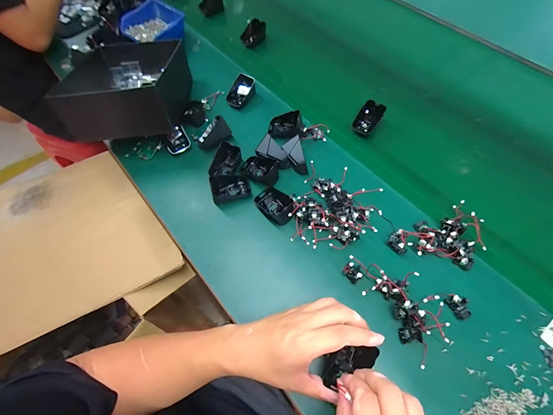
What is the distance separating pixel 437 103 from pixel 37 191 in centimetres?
94.3

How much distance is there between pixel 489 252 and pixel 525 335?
0.392 feet

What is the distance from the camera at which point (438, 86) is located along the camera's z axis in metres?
0.62

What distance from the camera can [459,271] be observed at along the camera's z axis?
16.33 inches

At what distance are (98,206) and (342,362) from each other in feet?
1.93

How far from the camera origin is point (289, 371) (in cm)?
30.2

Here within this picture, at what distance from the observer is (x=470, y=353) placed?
36.9 cm

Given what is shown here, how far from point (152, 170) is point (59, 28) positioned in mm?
514

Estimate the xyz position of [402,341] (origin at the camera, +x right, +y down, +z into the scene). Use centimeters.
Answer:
(17.6, 18.7, 37.7)

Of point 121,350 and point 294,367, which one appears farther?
point 121,350

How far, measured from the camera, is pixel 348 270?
0.41m

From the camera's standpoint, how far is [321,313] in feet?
1.07

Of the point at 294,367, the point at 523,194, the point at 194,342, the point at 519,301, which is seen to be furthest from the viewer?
the point at 523,194

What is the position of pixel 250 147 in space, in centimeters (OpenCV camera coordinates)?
(-5.3, -12.2, 54.7)

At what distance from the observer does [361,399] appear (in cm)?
25.9

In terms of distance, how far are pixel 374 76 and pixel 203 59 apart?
387 mm

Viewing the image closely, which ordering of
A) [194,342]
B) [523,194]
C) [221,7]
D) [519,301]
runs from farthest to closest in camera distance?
[221,7], [523,194], [519,301], [194,342]

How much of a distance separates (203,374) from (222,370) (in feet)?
0.10

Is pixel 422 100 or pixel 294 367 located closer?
pixel 294 367

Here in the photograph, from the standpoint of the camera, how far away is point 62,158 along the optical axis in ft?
3.24

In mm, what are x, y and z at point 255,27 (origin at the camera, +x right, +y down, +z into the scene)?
(-51, -449, 673)

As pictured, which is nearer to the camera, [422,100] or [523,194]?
[523,194]

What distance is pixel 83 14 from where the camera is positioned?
0.76 m
